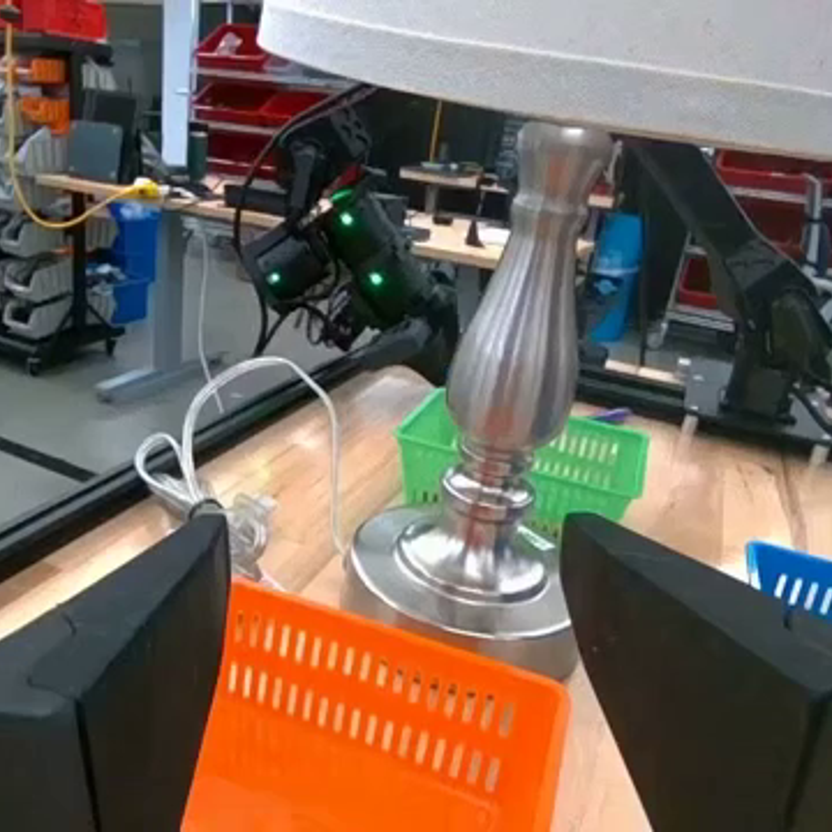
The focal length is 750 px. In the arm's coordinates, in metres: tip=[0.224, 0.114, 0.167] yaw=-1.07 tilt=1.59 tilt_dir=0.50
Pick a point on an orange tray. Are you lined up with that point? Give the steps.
Orange tray: at (377, 731)
Where the gripper would land, going straight down: below the picture
Error right in the picture ≈ 0.023 m
Error up in the picture ≈ 0.144 m
Picture right, in the arm's axes = (cos(yaw), sin(yaw)) = (cos(-1.07), sin(-1.07)) = (0.480, -0.877)
Picture up, in the arm's axes = (-sin(yaw), cos(yaw)) = (0.877, 0.480)
Move = error right × picture right + error up × picture up = 0.023 × (0.480, -0.877) + 0.144 × (0.877, 0.480) = (0.137, 0.049) m
Target = tip + move = (0.224, 0.114) + (0.137, 0.049) = (0.361, 0.163) m
Length of the move = √(0.137² + 0.049²) = 0.145 m
Lined up (within 0.02 m)? 0.145 ≥ 0.02, so no
